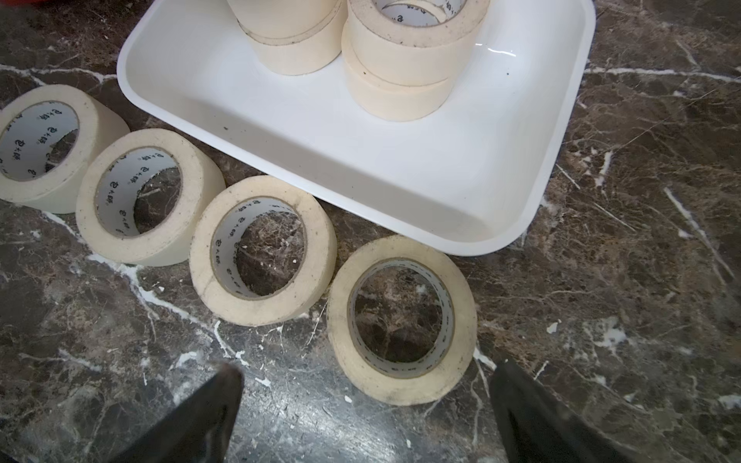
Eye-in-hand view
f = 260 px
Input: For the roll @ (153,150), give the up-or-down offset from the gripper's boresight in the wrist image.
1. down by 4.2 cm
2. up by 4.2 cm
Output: 2
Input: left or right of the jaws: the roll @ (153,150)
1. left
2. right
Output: 1
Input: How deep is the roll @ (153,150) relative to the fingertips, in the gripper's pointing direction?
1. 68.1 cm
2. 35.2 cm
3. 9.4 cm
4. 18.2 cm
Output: 4
